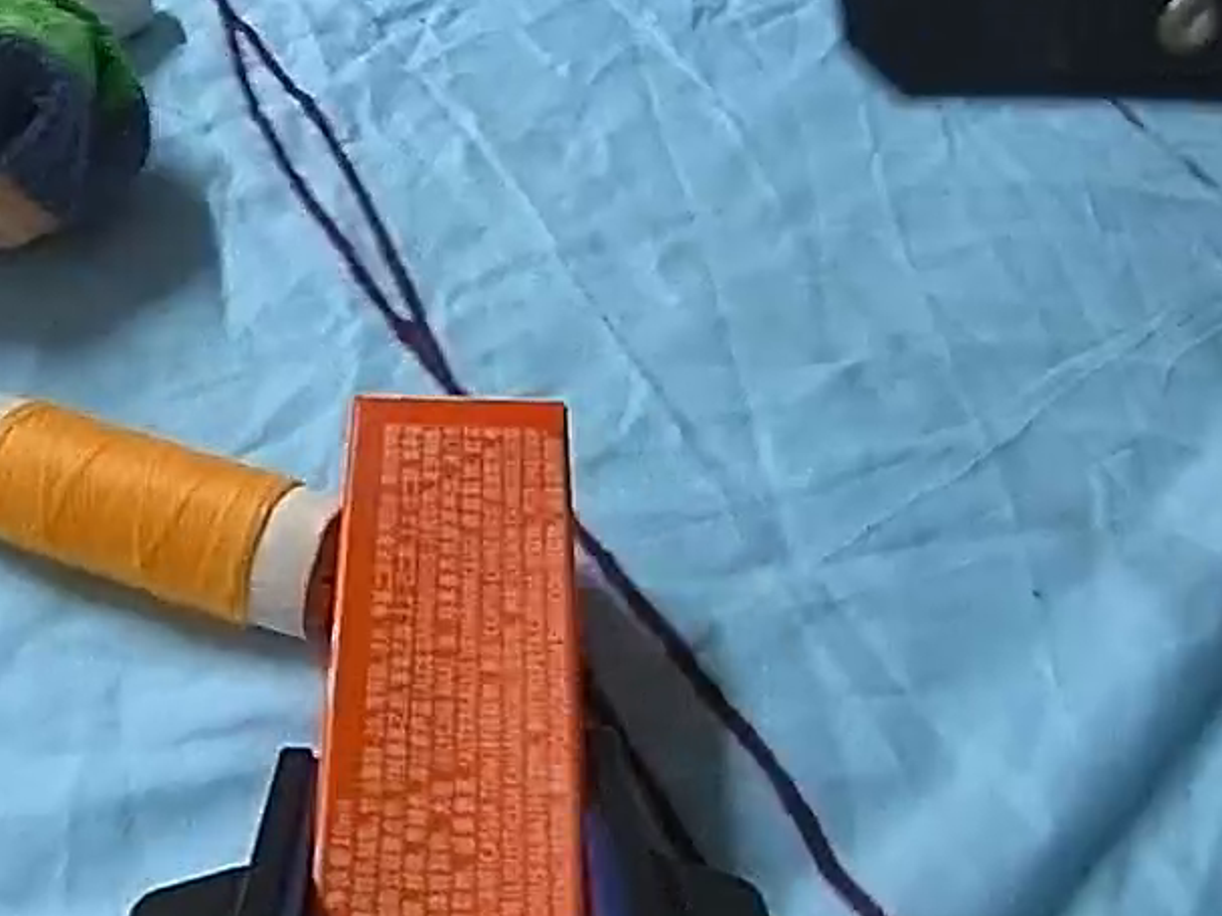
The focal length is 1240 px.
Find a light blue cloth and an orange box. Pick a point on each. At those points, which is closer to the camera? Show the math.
Light blue cloth: pixel (1122, 500), depth ≈ 16.0 cm
Orange box: pixel (451, 900), depth ≈ 9.9 cm
Depths: 9.9 < 16.0
Closer to the camera: orange box
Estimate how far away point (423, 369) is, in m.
0.178
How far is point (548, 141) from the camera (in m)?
0.215
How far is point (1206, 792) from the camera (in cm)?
12.8
